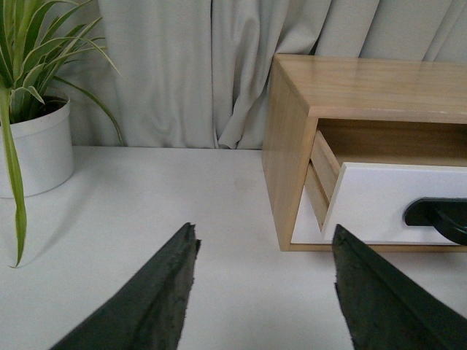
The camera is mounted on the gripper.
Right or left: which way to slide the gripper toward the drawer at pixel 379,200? right
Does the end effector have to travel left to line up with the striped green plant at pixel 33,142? yes
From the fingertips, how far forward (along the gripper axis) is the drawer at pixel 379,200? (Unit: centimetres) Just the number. 11.9
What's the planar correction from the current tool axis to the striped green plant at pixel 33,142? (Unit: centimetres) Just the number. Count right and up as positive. (-30.3, -9.6)
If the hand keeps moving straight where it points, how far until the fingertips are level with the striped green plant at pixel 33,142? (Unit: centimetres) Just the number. 31.8
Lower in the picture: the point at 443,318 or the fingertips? the point at 443,318
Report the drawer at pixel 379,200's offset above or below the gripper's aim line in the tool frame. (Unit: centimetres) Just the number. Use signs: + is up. -6.5
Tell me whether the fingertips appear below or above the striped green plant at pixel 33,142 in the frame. below
